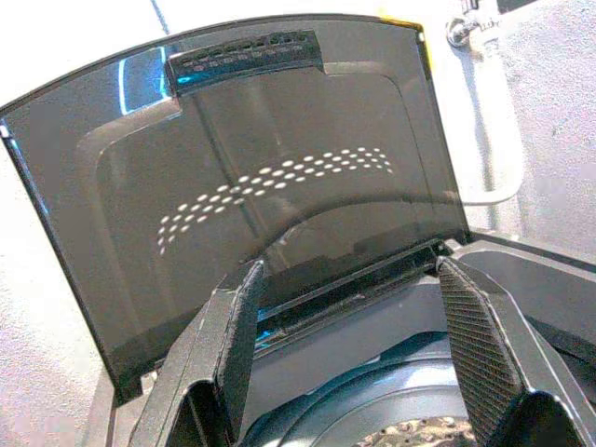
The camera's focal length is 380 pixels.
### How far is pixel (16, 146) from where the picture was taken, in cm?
30.1 centimeters

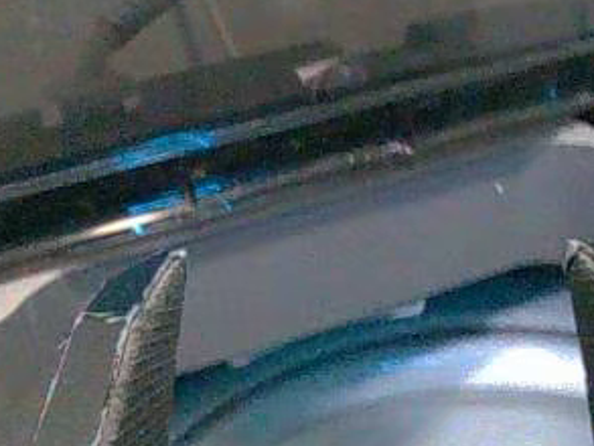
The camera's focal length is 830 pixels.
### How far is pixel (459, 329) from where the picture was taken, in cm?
43.8 centimeters

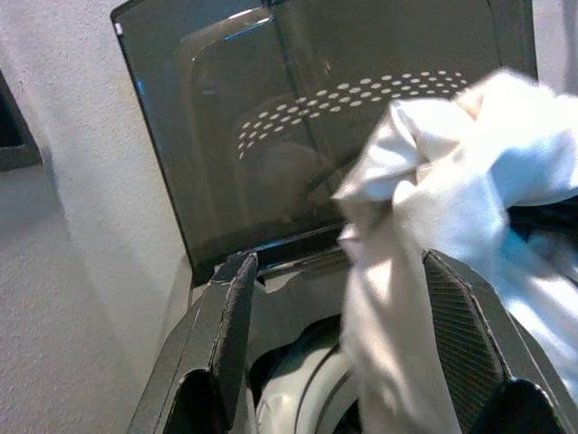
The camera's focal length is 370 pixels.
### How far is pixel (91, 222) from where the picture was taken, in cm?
52.5 centimeters

